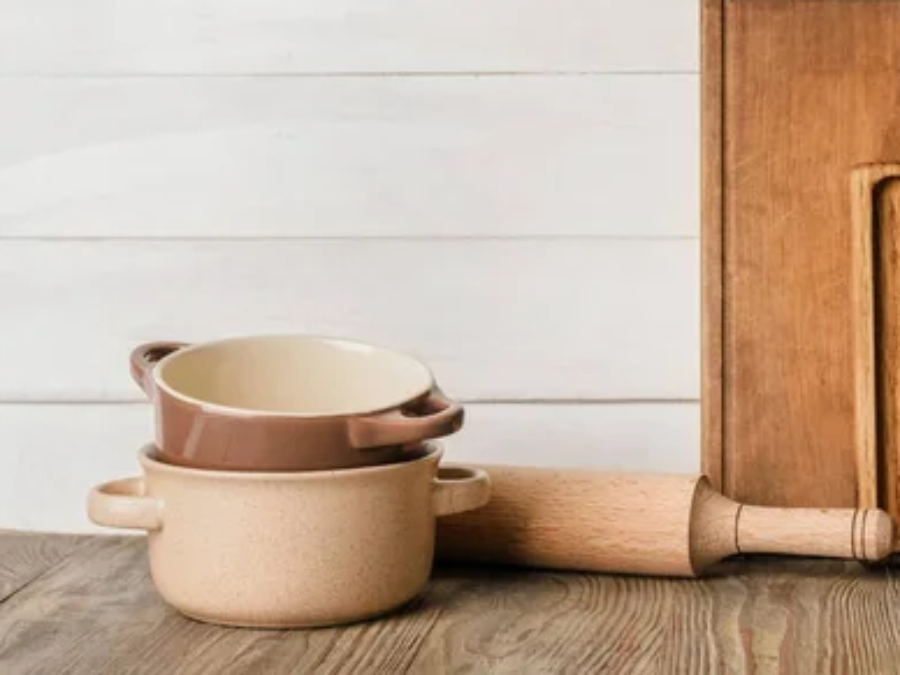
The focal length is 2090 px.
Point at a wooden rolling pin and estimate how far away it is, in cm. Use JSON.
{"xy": [641, 523], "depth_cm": 110.3}
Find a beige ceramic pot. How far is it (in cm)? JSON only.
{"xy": [288, 534], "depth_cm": 101.5}
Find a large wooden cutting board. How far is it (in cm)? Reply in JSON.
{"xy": [796, 177], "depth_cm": 121.0}
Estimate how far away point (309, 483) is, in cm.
101.5
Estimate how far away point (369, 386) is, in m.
1.128
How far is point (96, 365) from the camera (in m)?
1.255
